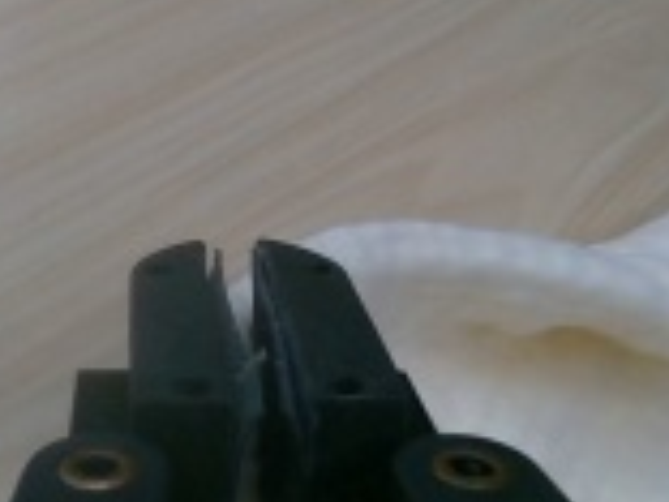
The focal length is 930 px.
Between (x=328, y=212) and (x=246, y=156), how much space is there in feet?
0.086

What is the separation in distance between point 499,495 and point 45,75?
0.208 meters

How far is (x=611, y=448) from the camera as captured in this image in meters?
0.200

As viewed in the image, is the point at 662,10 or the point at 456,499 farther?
the point at 662,10

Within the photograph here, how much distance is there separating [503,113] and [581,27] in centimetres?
6.2

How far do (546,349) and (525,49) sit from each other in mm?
127

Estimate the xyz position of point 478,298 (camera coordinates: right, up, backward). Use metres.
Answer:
(0.027, -0.009, -0.194)

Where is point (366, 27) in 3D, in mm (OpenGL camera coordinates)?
(8, 68, -295)

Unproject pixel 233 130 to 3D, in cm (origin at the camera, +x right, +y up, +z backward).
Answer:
(-2.7, 3.2, -24.7)

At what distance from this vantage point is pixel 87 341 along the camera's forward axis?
190 millimetres

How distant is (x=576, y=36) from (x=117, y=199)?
0.168 metres

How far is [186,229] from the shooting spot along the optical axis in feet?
0.717

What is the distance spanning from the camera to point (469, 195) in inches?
9.87

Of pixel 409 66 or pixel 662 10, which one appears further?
pixel 662 10

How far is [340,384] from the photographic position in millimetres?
76

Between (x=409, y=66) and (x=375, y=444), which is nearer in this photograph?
(x=375, y=444)

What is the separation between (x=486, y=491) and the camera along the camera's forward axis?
68 mm

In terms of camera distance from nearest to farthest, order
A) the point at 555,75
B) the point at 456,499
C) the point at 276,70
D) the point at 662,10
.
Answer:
the point at 456,499 → the point at 276,70 → the point at 555,75 → the point at 662,10

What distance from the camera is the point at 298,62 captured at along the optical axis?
0.274 metres

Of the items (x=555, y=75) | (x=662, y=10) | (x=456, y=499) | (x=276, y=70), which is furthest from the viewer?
(x=662, y=10)

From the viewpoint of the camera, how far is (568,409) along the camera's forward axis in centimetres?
20.3

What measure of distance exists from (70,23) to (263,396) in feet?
0.678

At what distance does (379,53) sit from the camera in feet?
0.940
